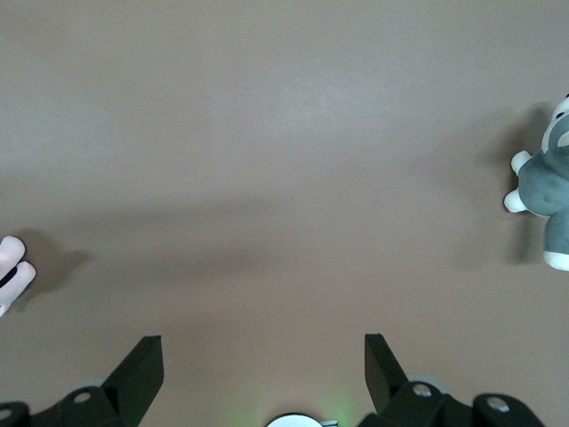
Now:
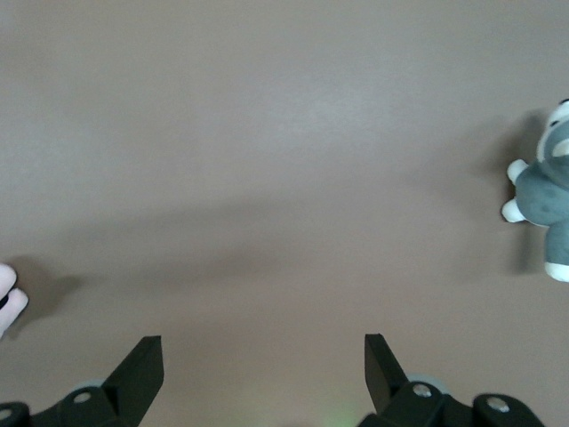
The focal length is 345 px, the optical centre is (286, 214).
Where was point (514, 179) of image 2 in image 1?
[517, 170]
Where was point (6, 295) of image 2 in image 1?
[15, 267]
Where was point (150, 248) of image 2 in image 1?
[158, 226]
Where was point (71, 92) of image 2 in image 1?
[85, 67]
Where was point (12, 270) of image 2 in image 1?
[21, 243]
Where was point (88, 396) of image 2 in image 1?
on the gripper
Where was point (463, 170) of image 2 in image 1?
[468, 159]
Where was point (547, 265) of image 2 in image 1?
[546, 254]
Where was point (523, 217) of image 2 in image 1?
[524, 207]
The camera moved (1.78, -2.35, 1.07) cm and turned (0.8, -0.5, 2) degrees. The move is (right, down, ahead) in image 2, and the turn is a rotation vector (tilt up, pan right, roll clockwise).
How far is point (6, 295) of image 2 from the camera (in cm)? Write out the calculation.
Same point in image 1: (15, 267)
Lens distortion: small
With the camera's turn undone = (15, 267) rotated by (-0.8, 0.5, -2) degrees = (21, 281)
Disparity in x = 21 - 6 = 15 px
Pixels from centre = 21 - 286 = -265 px
Depth = (focal length * move right - pixels from centre * move ahead) / disparity = (345 * 1.78 - (-265) * 1.07) / 15 = (614.1 - (-283.55)) / 15 = 897.65 / 15 = 59.8 cm
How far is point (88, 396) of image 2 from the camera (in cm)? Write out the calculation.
Same point in image 1: it moves with the camera, so can't triangulate
Estimated depth: about 10.4 cm
